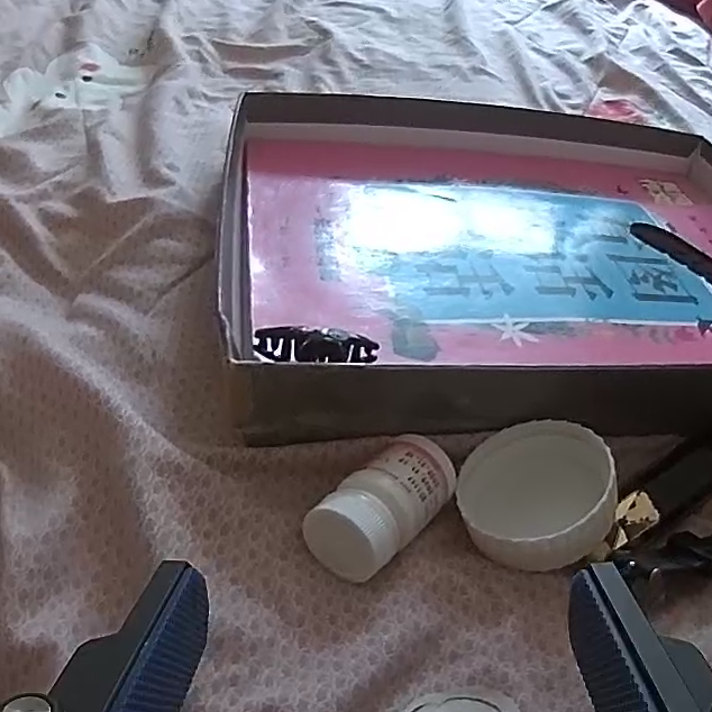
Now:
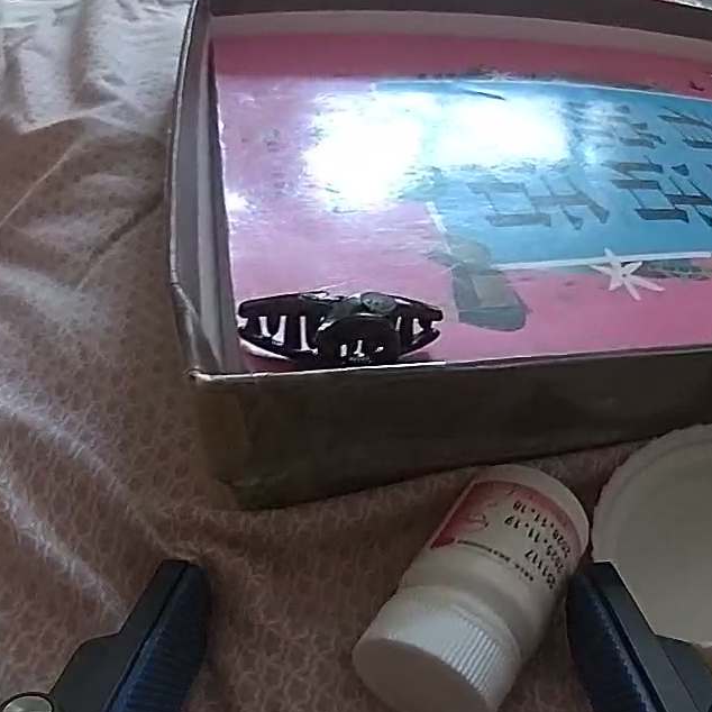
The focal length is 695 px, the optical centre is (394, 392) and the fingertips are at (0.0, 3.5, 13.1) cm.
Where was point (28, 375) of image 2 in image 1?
[116, 364]
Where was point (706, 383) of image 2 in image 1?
[549, 399]
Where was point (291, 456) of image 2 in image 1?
[278, 417]
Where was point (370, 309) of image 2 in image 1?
[332, 337]
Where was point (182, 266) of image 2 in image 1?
[224, 303]
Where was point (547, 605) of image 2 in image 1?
[420, 512]
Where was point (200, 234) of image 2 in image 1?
[233, 286]
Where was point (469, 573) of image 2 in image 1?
[377, 486]
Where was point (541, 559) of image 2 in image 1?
[418, 484]
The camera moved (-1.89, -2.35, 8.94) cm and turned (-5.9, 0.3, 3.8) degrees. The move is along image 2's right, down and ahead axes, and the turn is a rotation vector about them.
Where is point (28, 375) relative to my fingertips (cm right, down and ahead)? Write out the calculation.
In image 1: (116, 364)
Lens distortion: too large to triangulate
Depth by eye ~ 14.2 cm
Right of the camera ~ -8.3 cm
Down from the camera ~ -0.4 cm
Offset = (right, down, depth) - fingertips = (-8.3, -0.4, 14.2) - (0.0, 3.5, 13.1) = (-8.3, -3.9, 1.1) cm
Is that point where the fingertips would close? no
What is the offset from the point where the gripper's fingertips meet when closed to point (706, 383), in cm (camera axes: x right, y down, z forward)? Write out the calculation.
In image 1: (549, 399)
Lens distortion: too large to triangulate
Depth by eye ~ 13.0 cm
Right of the camera ~ 6.3 cm
Down from the camera ~ -0.2 cm
Offset = (right, down, depth) - fingertips = (6.3, -0.2, 13.0) - (0.0, 3.5, 13.1) = (6.3, -3.7, -0.1) cm
Is that point where the fingertips would close? no
